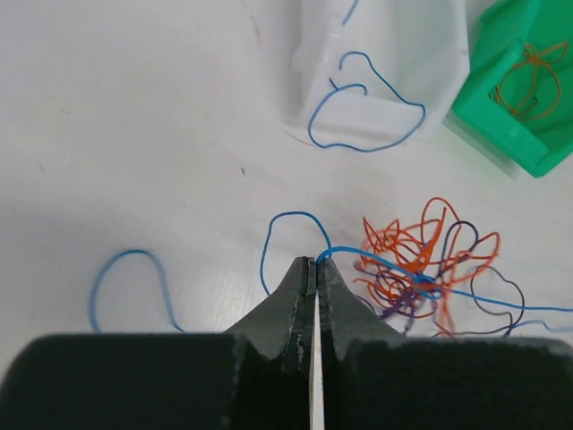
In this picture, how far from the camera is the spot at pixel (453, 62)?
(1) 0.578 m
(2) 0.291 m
2

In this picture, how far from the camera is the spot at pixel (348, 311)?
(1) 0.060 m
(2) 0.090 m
2

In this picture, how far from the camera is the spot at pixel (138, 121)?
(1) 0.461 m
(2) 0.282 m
2

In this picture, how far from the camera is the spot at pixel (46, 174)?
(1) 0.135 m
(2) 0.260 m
2

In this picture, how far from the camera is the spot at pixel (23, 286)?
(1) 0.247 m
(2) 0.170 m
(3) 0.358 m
1

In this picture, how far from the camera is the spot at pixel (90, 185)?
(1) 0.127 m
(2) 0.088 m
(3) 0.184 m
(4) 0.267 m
4

